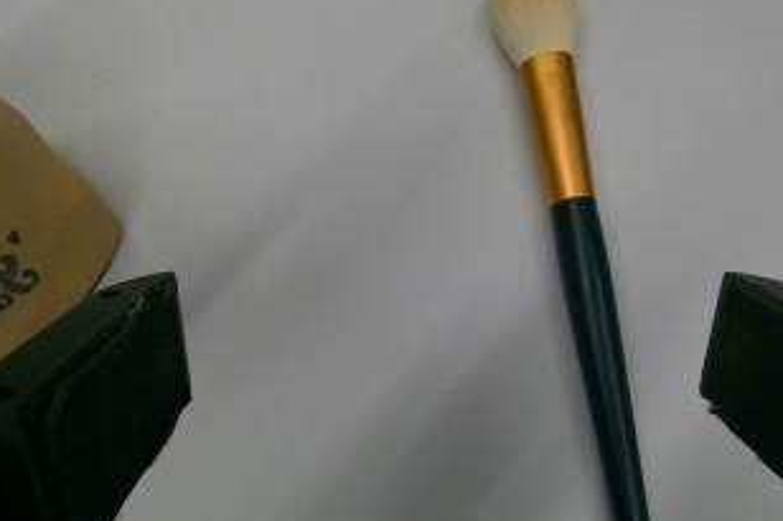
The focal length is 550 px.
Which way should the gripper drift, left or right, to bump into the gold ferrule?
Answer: Right.
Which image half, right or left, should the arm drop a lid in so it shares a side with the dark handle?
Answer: Right.
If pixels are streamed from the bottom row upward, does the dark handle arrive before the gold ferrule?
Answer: Yes.
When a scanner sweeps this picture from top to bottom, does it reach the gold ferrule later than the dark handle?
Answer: No.
